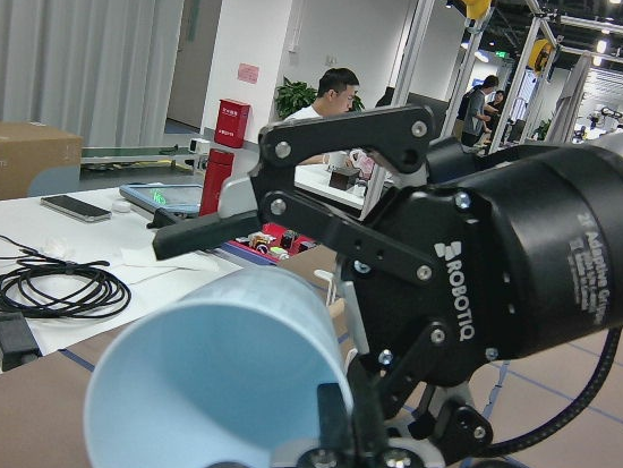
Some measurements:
Between the point at (x=468, y=299) and the point at (x=240, y=266), the more distant from the lens is the point at (x=240, y=266).
The camera sees the point at (x=135, y=403) at a depth of 0.176 m.
When the point at (x=595, y=439) and the point at (x=259, y=280) are compared by distance to the camera, the closer is the point at (x=259, y=280).
The estimated depth of the point at (x=8, y=234) from the camera is 1.099 m.
Relative to the camera, the point at (x=400, y=224) sits at a depth of 0.192 m.
Between the point at (x=468, y=299) and the point at (x=400, y=224), the distance is 0.040 m.
